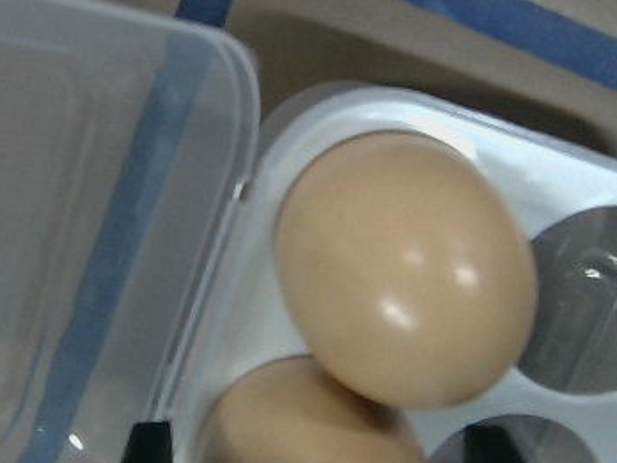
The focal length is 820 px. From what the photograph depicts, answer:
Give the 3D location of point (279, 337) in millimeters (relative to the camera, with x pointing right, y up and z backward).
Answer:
(-5, -19, -149)

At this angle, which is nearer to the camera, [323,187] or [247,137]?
[323,187]

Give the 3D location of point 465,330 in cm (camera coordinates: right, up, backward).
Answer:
(2.4, -1.5, -12.8)

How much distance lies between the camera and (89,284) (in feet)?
0.57

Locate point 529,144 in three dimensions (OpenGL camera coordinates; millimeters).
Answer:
(39, 16, -151)

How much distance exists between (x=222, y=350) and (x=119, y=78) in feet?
0.19

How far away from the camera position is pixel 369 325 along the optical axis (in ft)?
0.42

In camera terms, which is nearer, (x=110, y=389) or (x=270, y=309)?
(x=270, y=309)

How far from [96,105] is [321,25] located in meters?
0.05

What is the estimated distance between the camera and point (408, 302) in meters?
0.13

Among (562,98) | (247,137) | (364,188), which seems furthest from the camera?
(562,98)

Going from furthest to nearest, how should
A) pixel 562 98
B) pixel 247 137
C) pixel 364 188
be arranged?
pixel 562 98 → pixel 247 137 → pixel 364 188

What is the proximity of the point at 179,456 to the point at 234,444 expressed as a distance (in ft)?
0.06

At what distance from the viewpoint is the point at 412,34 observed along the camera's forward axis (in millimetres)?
172

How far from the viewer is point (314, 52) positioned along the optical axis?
0.557 ft

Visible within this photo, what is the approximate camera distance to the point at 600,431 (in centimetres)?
17.2

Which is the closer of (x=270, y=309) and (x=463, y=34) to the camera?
(x=270, y=309)

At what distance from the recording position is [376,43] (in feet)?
0.56

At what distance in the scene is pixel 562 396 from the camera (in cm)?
17.0

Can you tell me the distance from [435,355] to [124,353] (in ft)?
0.26

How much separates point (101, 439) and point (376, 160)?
0.322ft

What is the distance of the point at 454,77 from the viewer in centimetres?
17.6

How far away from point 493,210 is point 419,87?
52 mm
